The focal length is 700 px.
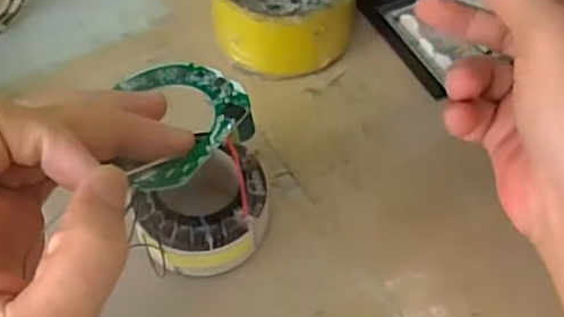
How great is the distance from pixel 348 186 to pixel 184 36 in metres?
0.147

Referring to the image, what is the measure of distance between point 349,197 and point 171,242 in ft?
0.319

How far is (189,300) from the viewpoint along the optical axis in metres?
0.336

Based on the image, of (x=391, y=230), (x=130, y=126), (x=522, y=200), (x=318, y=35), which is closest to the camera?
(x=130, y=126)

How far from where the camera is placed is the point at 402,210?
358 mm

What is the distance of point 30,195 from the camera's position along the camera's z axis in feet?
0.831

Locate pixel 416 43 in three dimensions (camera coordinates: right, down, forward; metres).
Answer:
(0.079, -0.067, 0.411)

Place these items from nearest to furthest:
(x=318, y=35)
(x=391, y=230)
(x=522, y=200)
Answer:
(x=522, y=200) < (x=391, y=230) < (x=318, y=35)

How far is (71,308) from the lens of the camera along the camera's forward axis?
19.9 centimetres

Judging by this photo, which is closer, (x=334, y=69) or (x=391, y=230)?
(x=391, y=230)

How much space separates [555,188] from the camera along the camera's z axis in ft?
0.919

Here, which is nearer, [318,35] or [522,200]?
[522,200]

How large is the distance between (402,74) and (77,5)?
215 millimetres

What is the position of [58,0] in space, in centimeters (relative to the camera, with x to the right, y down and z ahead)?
(-14.7, -10.4, 45.8)

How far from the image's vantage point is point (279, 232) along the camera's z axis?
14.08 inches

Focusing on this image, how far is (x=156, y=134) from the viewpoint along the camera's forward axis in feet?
0.850

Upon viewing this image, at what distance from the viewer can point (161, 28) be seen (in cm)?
44.1

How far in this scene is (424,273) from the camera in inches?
13.43

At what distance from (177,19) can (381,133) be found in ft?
0.501

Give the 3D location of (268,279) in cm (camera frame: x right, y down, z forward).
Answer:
(-0.6, 5.9, 34.4)

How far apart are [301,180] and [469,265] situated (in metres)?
0.096

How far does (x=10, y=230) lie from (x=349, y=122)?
0.206 meters

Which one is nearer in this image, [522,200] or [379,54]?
[522,200]
